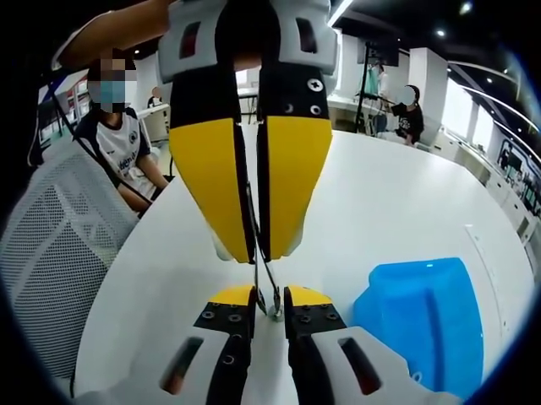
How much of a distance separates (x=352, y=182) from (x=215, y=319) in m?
0.289

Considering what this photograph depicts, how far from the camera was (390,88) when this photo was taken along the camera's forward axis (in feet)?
4.388

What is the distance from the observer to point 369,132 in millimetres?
1822

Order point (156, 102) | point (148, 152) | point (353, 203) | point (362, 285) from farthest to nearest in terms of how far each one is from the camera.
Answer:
1. point (156, 102)
2. point (148, 152)
3. point (353, 203)
4. point (362, 285)

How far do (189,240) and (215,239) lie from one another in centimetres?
15.4

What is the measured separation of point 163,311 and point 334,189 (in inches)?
10.79

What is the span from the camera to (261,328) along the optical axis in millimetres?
118

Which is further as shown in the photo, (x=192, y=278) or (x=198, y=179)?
(x=192, y=278)

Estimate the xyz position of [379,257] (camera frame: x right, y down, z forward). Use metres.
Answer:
(0.119, 0.057, 0.168)

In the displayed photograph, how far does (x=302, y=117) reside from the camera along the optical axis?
4.9 centimetres

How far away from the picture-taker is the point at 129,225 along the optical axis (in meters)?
0.192

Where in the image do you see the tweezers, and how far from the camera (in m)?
(264,279), 0.154 m

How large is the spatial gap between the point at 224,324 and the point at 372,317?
96 mm

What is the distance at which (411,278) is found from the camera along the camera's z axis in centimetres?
10.7

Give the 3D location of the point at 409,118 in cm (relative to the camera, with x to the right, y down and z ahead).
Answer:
(149.7, -95.9, 134.1)

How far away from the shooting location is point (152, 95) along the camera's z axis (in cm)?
265.7

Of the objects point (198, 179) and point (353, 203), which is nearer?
point (198, 179)

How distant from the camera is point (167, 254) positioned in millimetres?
168
